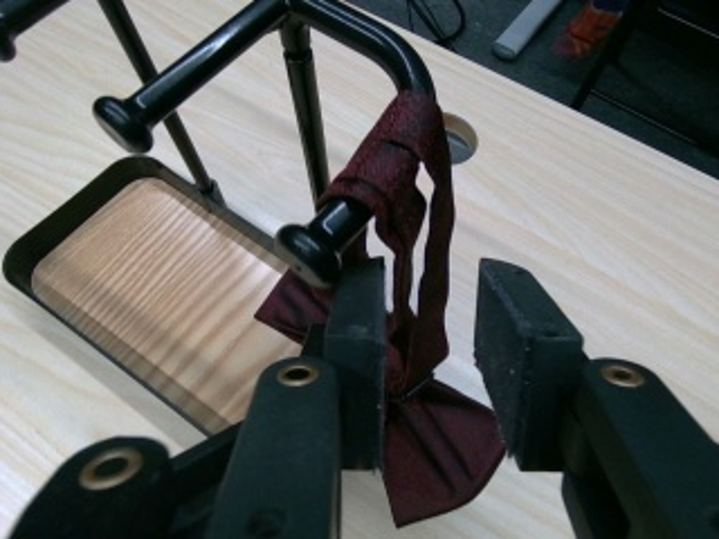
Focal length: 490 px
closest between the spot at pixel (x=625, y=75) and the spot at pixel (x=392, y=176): the spot at pixel (x=392, y=176)
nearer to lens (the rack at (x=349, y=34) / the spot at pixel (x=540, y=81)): the rack at (x=349, y=34)
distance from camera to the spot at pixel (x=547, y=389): 7.2 centimetres
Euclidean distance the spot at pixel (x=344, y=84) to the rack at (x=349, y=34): 27.4 centimetres
